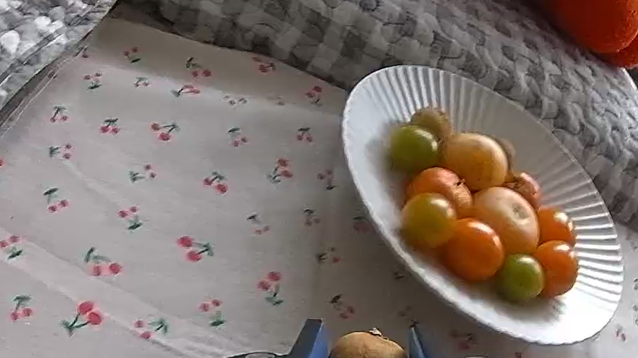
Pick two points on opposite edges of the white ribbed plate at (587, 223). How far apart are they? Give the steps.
Actual size ≈ 20.9 cm
Edges: (359, 81), (605, 326)
Size in the image = √((605 − 359)² + (326 − 81)²) = 347 px
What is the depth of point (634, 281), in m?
0.418
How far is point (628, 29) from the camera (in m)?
0.471
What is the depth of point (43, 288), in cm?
20.2
